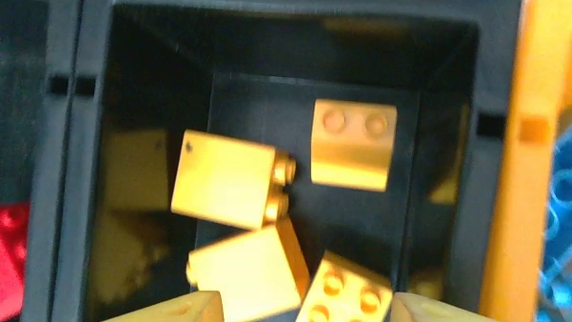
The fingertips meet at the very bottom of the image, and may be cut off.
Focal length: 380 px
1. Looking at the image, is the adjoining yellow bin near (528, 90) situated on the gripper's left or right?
right
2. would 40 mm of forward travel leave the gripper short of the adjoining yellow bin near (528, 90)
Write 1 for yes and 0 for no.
0
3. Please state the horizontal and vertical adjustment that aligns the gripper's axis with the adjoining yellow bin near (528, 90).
right: 54 mm, up: 50 mm
